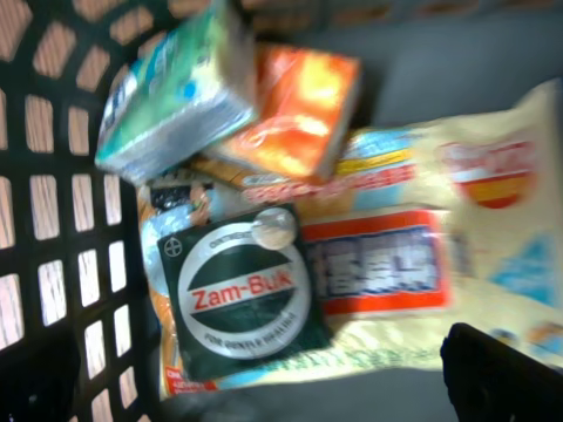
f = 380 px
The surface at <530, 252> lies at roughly 6.5 in from the camera.
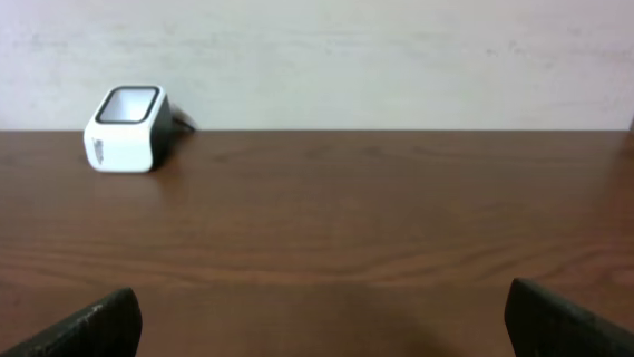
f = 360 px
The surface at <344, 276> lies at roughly 12.8 in from the camera.
